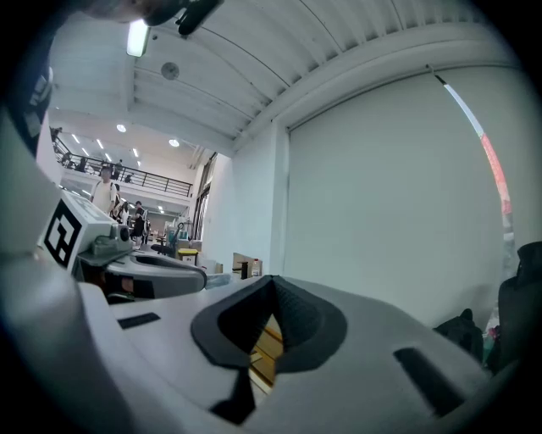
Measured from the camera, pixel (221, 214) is 218.0 cm away.
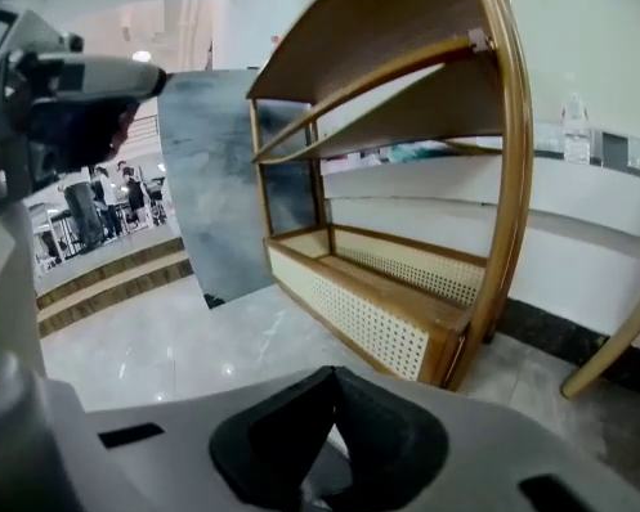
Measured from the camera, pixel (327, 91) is 55.5 cm away.
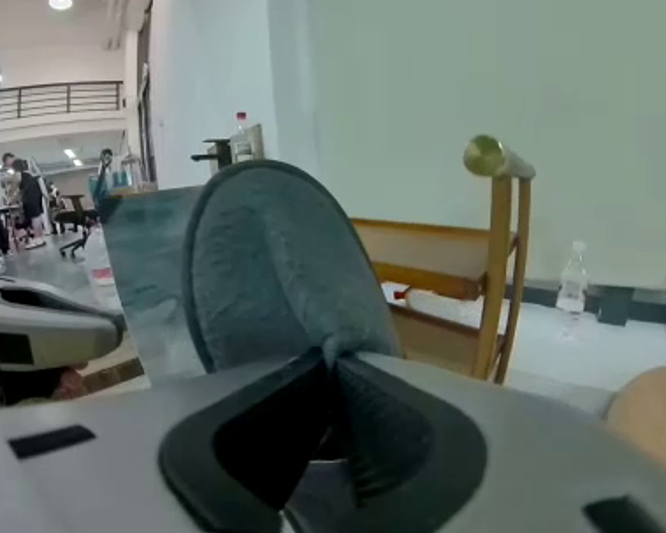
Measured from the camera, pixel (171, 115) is 167.0 cm away.
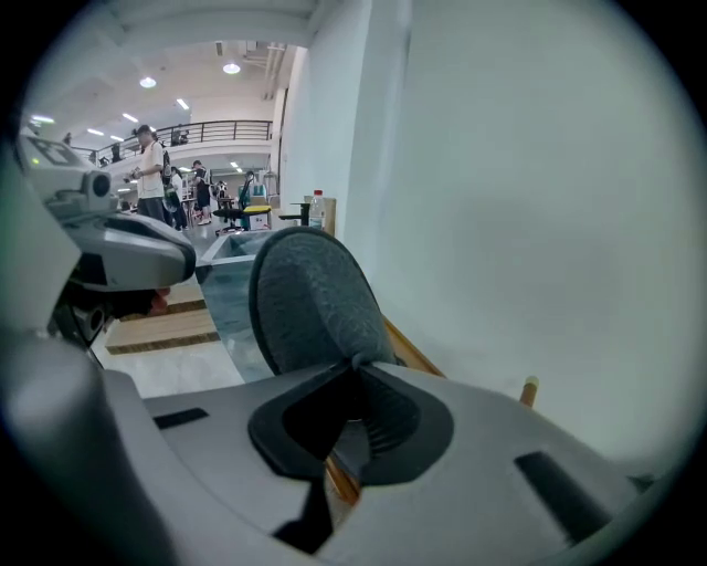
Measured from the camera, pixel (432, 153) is 43.9 cm away.
